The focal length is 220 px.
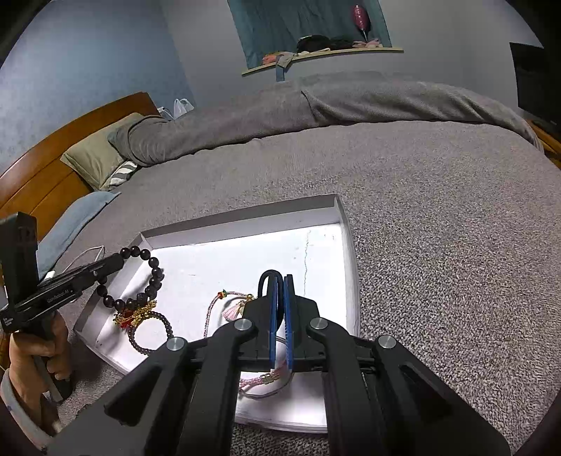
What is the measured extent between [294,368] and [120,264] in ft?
0.720

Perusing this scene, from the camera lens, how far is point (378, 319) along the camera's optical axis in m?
0.130

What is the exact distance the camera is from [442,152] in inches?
10.94

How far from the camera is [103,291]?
6.95 inches

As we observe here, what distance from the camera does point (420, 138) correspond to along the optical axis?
339 mm

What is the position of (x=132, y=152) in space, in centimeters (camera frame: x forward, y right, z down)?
(90.5, -77.3, -41.1)

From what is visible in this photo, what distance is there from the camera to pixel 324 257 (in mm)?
188

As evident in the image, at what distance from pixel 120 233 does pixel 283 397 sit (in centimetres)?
48.6

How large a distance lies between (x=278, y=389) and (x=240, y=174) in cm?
39.0

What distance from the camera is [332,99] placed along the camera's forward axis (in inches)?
20.04

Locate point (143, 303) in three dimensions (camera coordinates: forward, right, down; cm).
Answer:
(19.8, -15.0, 8.2)

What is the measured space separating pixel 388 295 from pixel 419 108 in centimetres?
54.6

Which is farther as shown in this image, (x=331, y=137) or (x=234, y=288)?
(x=331, y=137)

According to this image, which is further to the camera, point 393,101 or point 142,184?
point 142,184

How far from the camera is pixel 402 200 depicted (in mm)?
219

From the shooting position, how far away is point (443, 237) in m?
0.159

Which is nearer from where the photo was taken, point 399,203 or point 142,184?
point 399,203
